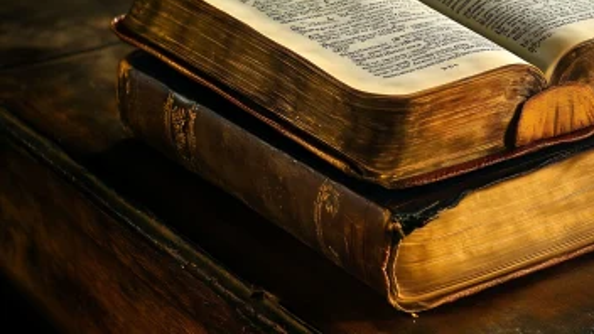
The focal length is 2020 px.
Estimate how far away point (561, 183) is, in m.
0.94
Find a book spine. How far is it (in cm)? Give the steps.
Pixel: (262, 176)
Edges: (120, 85), (387, 257)
Size in pixels = √((387 - 120)² + (257 - 85)²) = 318 px
Actual size ≈ 15.1 cm
Depth = focal length · actual size / size in pixels = 2020 · 15.1 / 318 = 95.9 cm
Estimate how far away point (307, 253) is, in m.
0.96
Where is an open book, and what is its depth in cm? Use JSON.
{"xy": [434, 41], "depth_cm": 94.7}
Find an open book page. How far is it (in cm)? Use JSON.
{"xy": [338, 17], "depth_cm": 98.4}
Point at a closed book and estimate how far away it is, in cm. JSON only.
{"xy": [453, 210], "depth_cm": 90.1}
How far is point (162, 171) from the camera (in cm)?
104.1
